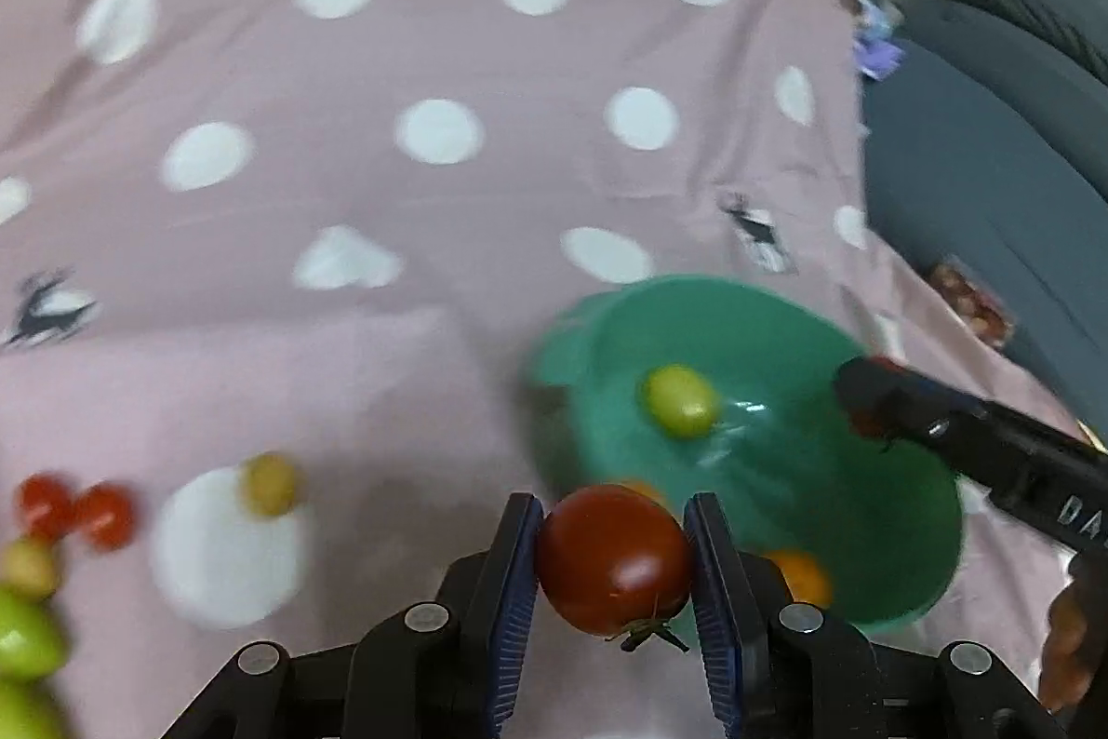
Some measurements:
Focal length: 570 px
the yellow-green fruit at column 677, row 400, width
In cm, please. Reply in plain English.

The breadth of the yellow-green fruit at column 677, row 400 is about 5 cm.

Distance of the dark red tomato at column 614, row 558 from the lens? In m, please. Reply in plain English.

The dark red tomato at column 614, row 558 sits 0.10 m from the camera.

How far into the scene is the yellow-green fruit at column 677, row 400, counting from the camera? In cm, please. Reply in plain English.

The yellow-green fruit at column 677, row 400 appears at a camera distance of 31 cm.

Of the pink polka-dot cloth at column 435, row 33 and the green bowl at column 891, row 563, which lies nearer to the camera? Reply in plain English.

In this photo, of the pink polka-dot cloth at column 435, row 33 and the green bowl at column 891, row 563, the one closer to the camera is the green bowl.

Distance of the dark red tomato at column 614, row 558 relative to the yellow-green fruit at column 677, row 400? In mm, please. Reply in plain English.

The distance of the yellow-green fruit at column 677, row 400 from the dark red tomato at column 614, row 558 is about 212 mm.

